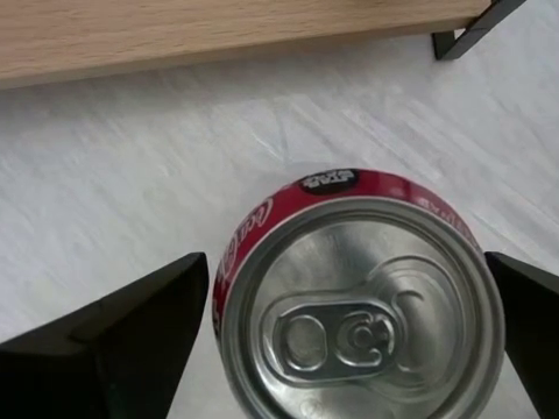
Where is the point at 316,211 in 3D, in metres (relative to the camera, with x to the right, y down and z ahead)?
(0.009, 0.000, 0.088)

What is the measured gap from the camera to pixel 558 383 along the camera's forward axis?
7.5 cm

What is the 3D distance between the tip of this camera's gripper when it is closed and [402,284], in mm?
22

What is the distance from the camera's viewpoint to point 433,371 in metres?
0.09

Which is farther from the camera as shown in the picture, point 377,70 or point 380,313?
point 377,70

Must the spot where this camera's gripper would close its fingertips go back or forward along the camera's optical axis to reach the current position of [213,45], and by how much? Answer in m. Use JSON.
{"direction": "forward", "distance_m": 0.042}

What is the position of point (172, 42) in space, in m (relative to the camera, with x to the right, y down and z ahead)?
(-0.041, -0.065, 0.151)

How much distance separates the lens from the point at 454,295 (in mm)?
86

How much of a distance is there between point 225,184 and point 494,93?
0.475 feet

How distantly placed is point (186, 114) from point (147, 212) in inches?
2.13

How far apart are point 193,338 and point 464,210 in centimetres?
15.0

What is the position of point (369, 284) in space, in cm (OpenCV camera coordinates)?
(2.1, 1.8, 8.8)

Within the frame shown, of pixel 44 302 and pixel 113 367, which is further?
pixel 44 302

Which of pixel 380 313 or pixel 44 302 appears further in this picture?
pixel 44 302

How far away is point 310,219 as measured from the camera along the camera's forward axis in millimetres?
88

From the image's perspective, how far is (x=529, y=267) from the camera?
0.289ft

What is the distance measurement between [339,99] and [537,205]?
11.6 cm

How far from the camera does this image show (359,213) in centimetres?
8.7

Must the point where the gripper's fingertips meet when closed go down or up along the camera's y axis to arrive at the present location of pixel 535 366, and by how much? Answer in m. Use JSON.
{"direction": "down", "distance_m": 0.018}

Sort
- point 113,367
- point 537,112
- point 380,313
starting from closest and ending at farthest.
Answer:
point 113,367 → point 380,313 → point 537,112

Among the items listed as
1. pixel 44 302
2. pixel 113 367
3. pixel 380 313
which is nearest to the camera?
pixel 113 367

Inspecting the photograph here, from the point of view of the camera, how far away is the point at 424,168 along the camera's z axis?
18.8 cm

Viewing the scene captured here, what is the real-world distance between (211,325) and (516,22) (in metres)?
0.22

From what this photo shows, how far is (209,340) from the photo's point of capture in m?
0.20

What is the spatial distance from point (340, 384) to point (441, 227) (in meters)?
0.04

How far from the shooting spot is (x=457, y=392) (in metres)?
0.09

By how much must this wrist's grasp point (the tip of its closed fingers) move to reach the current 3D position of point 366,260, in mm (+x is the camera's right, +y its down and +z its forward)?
(1, -6, -20)
